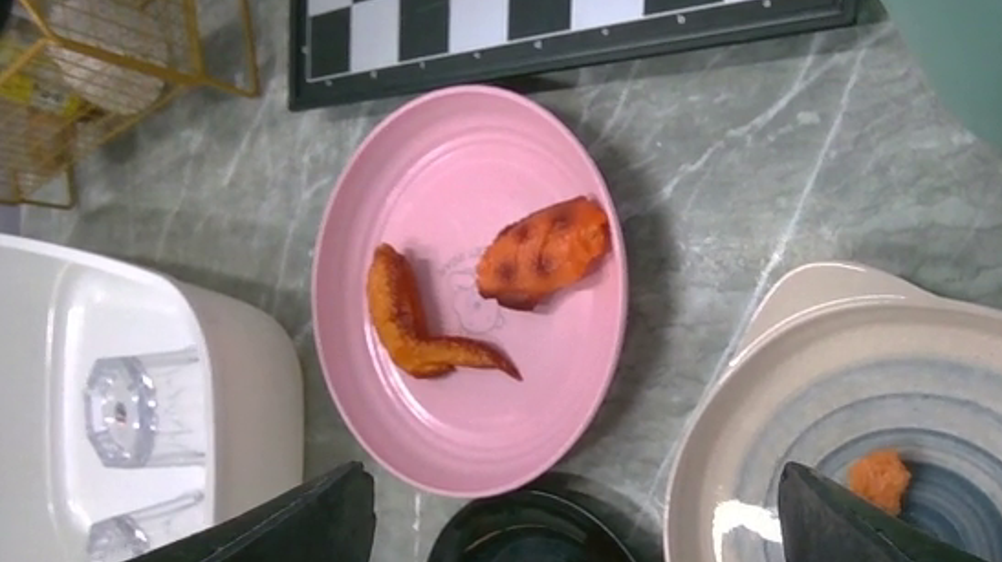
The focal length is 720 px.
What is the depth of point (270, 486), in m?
0.42
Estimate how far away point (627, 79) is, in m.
0.33
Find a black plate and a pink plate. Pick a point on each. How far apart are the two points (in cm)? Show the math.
Black plate: pixel (510, 539), depth ≈ 36.1 cm
Pink plate: pixel (466, 160), depth ≈ 36.7 cm
Difference in the image plane ≈ 19.4 cm
Depth difference = 36.7 - 36.1 = 0.6 cm
Total distance = sqrt(difference in the image plane^2 + depth difference^2) = sqrt(19.4^2 + 0.6^2) = 19.4 cm
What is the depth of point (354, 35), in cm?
38.5
